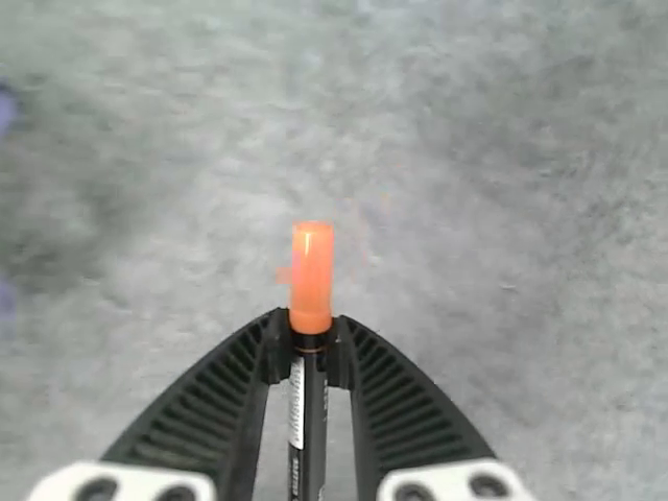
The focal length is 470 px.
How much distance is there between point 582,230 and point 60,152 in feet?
0.854

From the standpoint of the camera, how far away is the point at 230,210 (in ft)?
0.762

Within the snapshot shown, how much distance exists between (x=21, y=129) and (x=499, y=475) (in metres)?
0.244

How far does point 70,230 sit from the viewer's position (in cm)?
23.1

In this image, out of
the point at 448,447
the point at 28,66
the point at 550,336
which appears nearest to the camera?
the point at 448,447

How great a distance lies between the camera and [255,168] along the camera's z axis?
0.228m

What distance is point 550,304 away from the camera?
0.253 m

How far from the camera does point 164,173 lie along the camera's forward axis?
22.7 centimetres

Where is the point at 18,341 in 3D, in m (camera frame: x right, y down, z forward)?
(-0.168, 0.047, 0.244)

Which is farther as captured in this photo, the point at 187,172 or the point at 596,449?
the point at 596,449

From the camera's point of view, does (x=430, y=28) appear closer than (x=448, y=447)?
No

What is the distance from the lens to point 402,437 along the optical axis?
8.6cm

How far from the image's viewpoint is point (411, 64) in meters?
0.220

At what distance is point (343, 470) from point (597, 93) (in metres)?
0.240

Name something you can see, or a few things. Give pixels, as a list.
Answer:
- black pen (311, 283)

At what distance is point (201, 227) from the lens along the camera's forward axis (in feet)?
0.767

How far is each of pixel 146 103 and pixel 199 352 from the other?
0.414 feet

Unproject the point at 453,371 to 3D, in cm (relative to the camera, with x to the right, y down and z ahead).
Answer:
(6.0, 6.6, 26.0)
